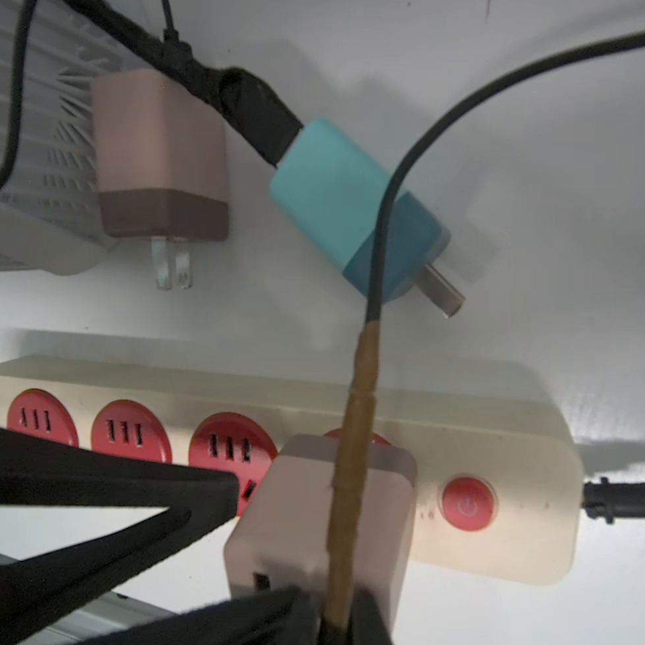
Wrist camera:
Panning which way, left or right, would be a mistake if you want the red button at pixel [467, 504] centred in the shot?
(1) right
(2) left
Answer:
(2) left
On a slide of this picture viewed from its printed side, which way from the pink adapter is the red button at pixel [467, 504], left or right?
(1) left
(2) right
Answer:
(2) right
